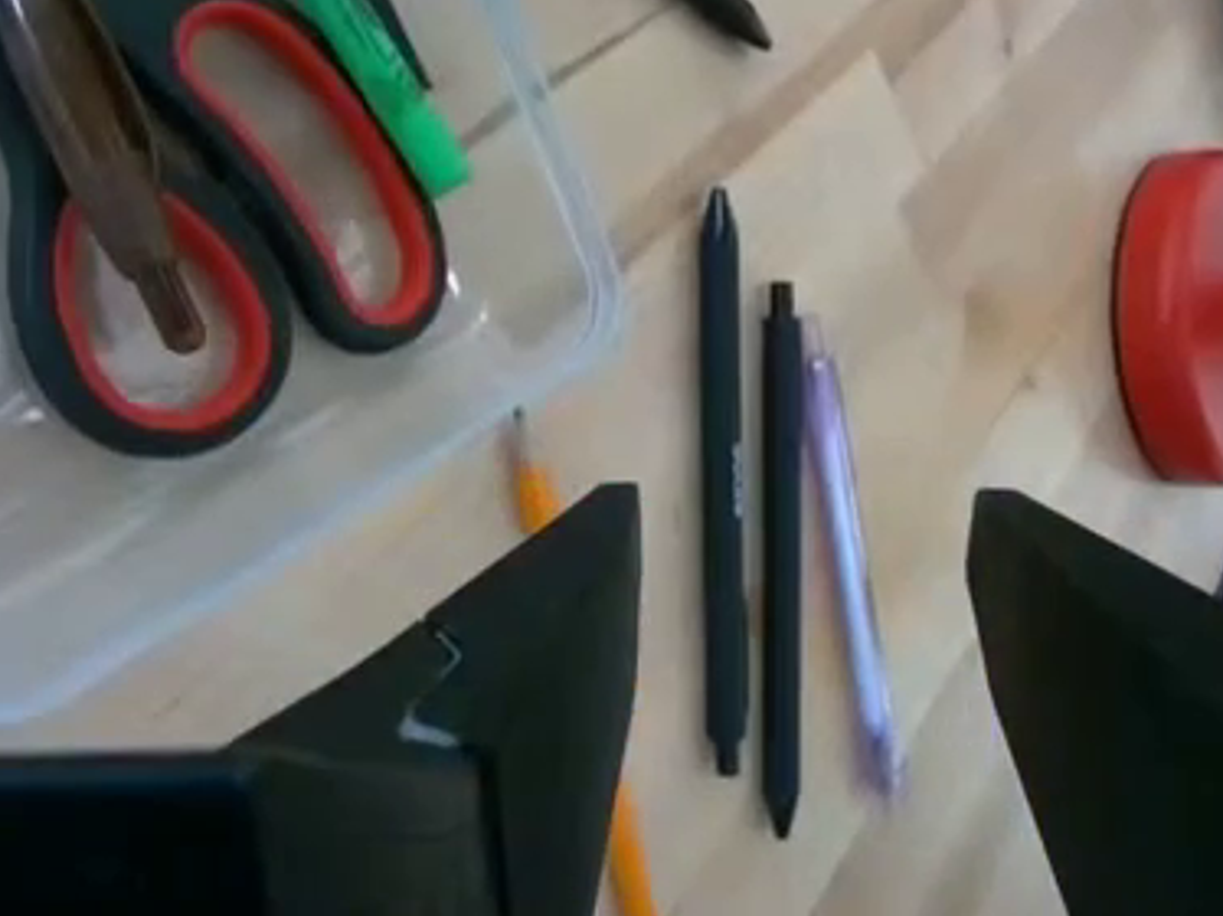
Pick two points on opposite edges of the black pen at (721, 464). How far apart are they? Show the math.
Physical size ≈ 14.8 cm
Endpoints: (715, 191), (728, 773)
Size in the image = √((728 − 715)² + (773 − 191)²) = 582 px
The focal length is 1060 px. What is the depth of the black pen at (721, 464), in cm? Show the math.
Depth = focal length × physical size / size in the image = 1060 × 14.8 / 582 = 27.0 cm
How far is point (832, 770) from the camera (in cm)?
30.4
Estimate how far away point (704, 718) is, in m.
0.27
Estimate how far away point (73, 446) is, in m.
0.17
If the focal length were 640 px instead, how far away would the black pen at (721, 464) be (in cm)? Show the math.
Depth = focal length × physical size / size in the image = 640 × 14.8 / 582 = 16.3 cm
